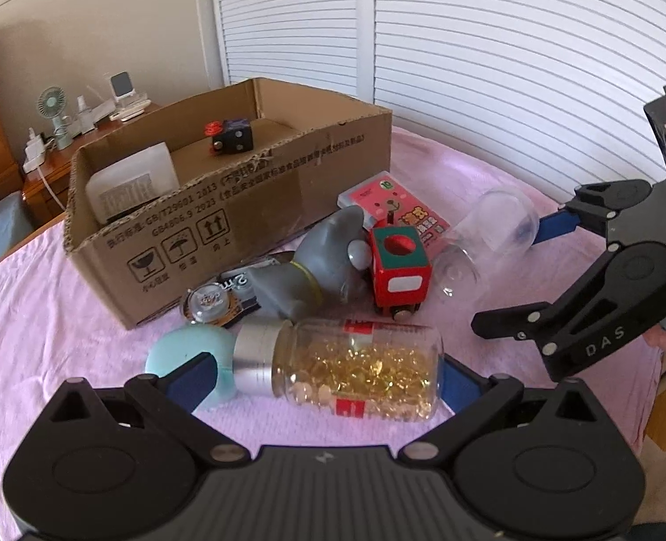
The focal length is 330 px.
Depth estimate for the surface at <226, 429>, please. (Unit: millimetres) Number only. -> 148
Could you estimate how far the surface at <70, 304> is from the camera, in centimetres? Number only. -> 20.6
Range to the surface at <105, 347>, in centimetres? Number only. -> 18.0
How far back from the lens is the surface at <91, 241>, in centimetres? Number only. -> 13.9
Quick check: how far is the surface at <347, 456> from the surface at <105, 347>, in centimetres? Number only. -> 20.1
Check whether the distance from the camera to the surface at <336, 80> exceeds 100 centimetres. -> no
